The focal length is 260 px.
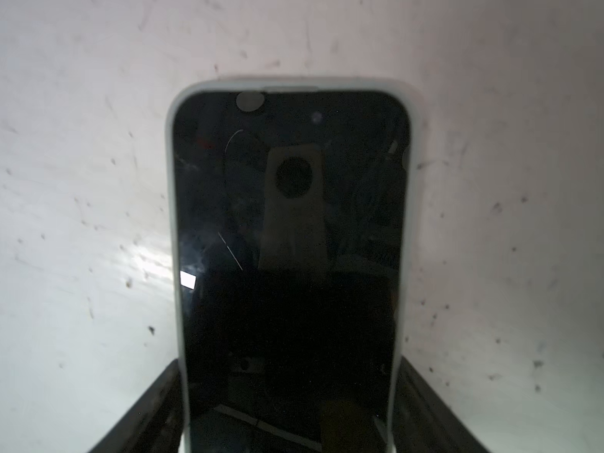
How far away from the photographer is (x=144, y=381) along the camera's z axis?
99 mm

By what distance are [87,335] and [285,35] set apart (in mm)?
122

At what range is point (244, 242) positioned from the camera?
8.2 cm

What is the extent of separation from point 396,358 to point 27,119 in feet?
0.473

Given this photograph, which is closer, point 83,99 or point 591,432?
point 83,99

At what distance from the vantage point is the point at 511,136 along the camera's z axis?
89 mm

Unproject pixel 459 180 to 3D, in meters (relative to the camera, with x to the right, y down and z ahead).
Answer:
(0.054, -0.015, 0.091)

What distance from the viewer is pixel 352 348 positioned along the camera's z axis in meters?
0.088

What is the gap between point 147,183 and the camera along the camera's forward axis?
8.5cm

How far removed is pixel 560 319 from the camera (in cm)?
10.2

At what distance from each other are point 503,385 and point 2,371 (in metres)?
0.195

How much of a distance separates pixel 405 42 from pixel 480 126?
36 millimetres

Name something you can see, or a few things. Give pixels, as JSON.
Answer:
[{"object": "pale phone case", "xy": [172, 195]}]

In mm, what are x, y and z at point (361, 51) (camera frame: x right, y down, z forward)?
(19, -52, 82)

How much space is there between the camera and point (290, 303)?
0.085 meters

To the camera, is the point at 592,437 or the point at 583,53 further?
the point at 592,437

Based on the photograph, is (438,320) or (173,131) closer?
(173,131)

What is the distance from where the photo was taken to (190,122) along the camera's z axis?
7.6 cm
